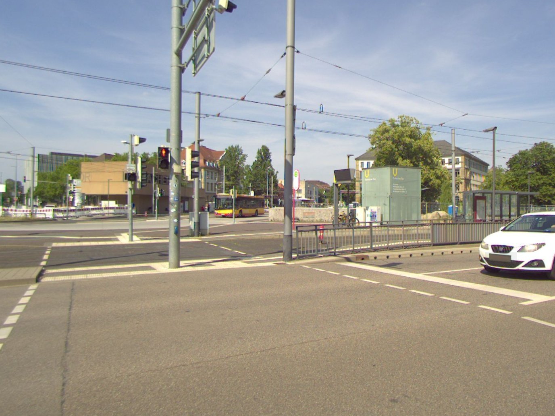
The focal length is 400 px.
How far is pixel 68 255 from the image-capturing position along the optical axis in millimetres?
12958

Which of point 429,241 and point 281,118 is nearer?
point 281,118

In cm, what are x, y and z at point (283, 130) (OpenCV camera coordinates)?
(17, -217, 1146)

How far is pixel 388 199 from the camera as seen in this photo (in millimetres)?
27291

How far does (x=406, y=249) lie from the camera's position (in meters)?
12.9

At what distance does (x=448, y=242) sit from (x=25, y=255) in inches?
557

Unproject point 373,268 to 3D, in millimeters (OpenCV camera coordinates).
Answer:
(2273, 1370, 9302)

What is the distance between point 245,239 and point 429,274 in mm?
11048

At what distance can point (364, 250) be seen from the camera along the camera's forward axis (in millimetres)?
12248

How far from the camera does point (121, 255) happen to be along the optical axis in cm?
1271

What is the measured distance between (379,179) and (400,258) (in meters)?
17.4

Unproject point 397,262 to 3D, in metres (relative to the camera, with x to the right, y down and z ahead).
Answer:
(3.12, 1.37, 10.12)

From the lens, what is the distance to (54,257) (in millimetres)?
12530

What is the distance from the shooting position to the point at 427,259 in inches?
430

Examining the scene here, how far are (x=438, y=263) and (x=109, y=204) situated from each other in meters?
51.2

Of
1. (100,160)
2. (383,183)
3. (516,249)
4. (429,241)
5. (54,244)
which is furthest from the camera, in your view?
(100,160)

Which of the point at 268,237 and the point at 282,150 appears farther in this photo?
the point at 268,237

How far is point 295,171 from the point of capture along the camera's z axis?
2320 centimetres

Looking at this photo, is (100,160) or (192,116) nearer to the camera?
(192,116)

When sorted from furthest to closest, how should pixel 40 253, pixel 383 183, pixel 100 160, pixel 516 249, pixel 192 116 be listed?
pixel 100 160, pixel 383 183, pixel 192 116, pixel 40 253, pixel 516 249

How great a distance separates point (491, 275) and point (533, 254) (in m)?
1.01

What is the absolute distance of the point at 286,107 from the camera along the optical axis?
1149 cm

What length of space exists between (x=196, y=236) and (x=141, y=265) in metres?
8.92
